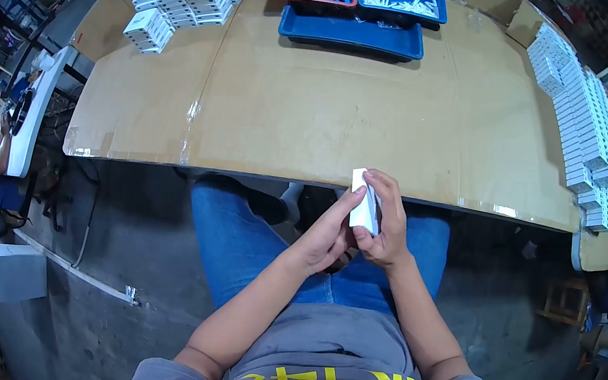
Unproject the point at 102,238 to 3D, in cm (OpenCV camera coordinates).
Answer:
(-131.3, 29.3, 120.2)

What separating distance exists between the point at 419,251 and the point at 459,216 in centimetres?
80.8

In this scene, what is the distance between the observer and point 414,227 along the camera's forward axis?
0.51 meters

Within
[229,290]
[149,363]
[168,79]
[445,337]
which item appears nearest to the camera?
[149,363]

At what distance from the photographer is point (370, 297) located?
432 millimetres

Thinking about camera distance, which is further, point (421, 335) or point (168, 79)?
point (168, 79)

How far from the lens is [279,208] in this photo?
0.99m

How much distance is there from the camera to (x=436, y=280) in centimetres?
48.4

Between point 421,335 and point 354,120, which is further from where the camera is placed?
point 354,120

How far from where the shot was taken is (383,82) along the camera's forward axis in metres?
0.52

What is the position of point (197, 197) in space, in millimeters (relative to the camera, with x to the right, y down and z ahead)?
(-278, 16, 604)

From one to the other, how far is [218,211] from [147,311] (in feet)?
3.78

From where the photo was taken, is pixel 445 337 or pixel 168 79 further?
pixel 168 79

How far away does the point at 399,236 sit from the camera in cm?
33.7

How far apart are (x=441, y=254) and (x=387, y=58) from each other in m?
0.49

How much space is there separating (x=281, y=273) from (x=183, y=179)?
102.6 centimetres

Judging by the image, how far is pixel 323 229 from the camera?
1.044ft

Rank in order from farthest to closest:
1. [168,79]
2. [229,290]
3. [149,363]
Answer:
1. [168,79]
2. [229,290]
3. [149,363]

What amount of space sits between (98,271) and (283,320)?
1.63 meters

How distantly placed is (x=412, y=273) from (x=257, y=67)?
0.55 meters

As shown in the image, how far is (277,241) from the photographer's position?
54.1cm

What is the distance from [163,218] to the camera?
1.17 metres

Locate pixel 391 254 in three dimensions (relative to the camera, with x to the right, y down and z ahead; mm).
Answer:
(129, 93, 341)
